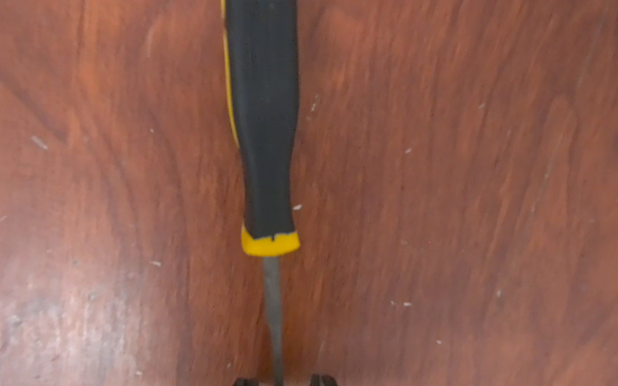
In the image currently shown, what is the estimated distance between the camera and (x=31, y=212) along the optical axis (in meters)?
0.08

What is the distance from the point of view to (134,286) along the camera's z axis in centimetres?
9.2

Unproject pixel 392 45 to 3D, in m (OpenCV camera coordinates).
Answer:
(0.020, -0.033, 0.091)

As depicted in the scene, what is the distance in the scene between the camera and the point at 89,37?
0.08 meters

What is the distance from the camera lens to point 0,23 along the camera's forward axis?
75 millimetres

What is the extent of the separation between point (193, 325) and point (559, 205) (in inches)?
4.11

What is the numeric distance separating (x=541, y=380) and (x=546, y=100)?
0.08 m

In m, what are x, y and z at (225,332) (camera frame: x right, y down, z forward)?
(-0.022, 0.034, 0.099)

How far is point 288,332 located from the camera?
102 mm

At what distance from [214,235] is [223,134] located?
2.3cm

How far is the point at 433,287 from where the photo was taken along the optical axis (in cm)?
10.8

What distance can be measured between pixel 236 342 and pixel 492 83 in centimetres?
9.1

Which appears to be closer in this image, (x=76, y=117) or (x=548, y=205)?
(x=76, y=117)

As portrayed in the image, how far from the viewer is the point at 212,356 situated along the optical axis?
0.10m

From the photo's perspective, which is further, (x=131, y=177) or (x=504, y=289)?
(x=504, y=289)

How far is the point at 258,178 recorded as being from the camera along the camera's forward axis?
77 millimetres

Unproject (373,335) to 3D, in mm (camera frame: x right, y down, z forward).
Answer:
(18, 37, 107)

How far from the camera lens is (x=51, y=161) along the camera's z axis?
83mm

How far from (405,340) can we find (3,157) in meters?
0.11

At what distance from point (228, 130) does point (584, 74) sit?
0.305ft
